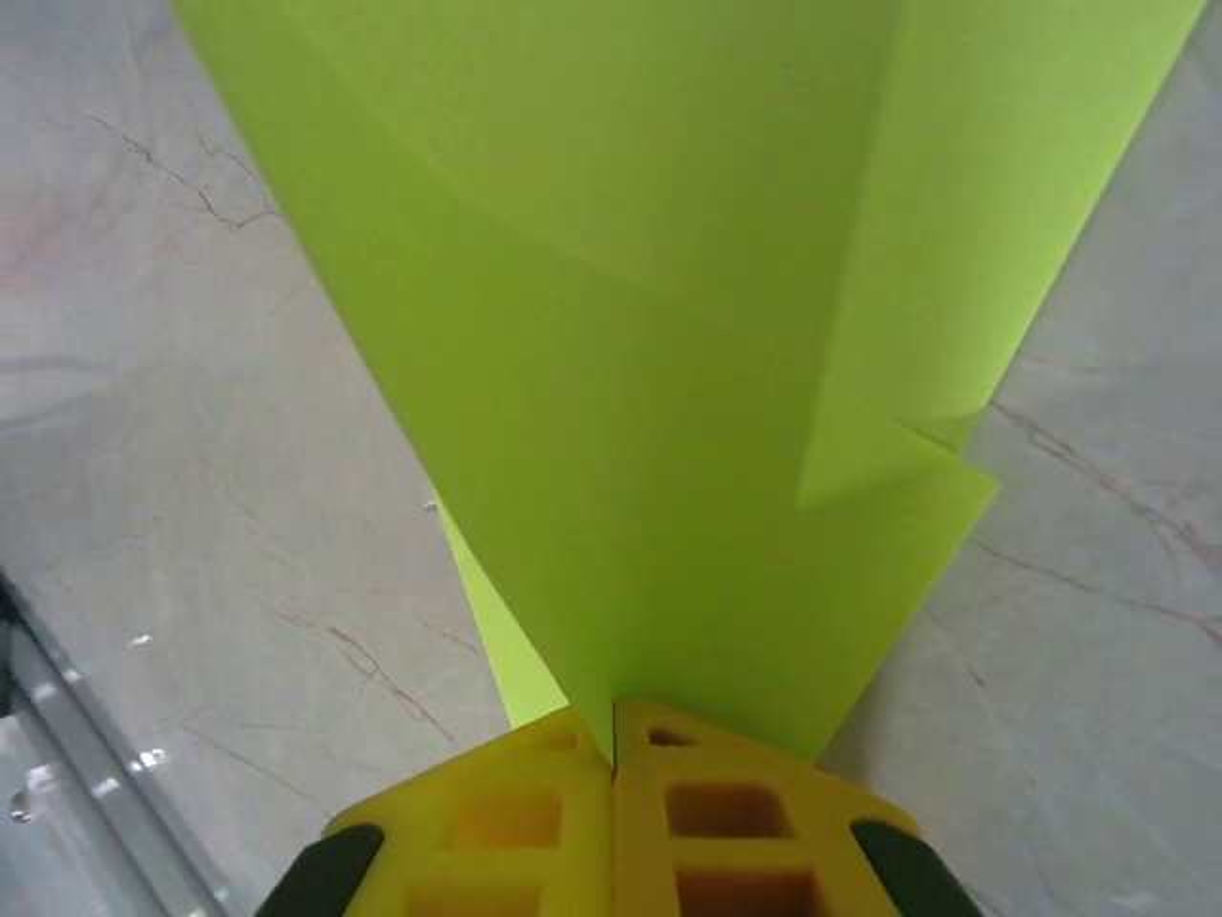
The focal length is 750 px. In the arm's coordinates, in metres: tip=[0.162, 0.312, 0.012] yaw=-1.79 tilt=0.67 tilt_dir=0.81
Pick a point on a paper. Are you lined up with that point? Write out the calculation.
Paper: at (604, 230)
Where the gripper would land, going straight down: (626, 735)
Offset right in the image ≈ 0.001 m
Offset up in the image ≈ 0.061 m
Image right, in the arm's axes = (cos(yaw), sin(yaw)) = (cos(-1.79), sin(-1.79)) = (-0.217, -0.976)
Image up, in the arm's axes = (-sin(yaw), cos(yaw)) = (0.976, -0.217)
Move = offset right × image right + offset up × image up = 0.001 × (-0.217, -0.976) + 0.061 × (0.976, -0.217) = (0.059, -0.014) m
Goal = tip + move = (0.162, 0.312) + (0.059, -0.014) = (0.221, 0.298) m
Length of the move = √(0.059² + (-0.014)²) = 0.061 m
Lined up (within 0.02 m)? 0.061 ≥ 0.02, so no
